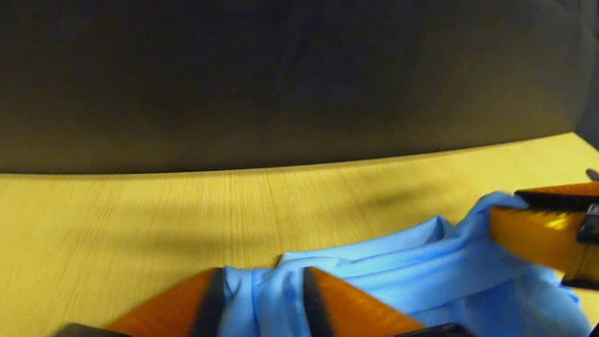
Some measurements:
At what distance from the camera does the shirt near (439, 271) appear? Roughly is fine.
Around 178 mm.
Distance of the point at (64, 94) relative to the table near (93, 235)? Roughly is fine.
Around 134 mm.
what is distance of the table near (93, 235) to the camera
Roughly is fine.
Around 195 mm.
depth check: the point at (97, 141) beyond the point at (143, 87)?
Yes.
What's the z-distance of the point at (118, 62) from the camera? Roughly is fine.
Around 137 mm.
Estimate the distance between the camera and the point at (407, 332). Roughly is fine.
Around 75 mm.
